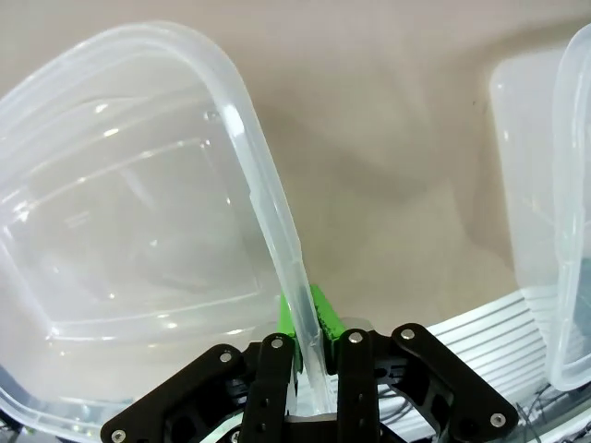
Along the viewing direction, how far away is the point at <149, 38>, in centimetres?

about 14.8 centimetres

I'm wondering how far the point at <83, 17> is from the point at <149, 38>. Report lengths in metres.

about 0.054 metres

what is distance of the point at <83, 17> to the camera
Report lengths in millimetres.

about 142 millimetres

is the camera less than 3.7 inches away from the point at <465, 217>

no

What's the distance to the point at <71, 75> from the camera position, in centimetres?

about 15.4 centimetres

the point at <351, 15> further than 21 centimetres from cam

no

